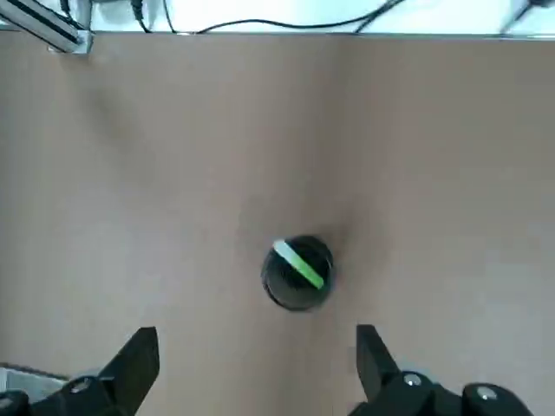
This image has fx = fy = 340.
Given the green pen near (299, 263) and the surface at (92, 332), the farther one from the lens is the surface at (92, 332).
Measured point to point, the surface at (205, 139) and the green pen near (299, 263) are two hundred fifty-eight millimetres apart.
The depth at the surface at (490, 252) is four hundred fifty-three millimetres.
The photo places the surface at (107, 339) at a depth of five hundred seventy millimetres.
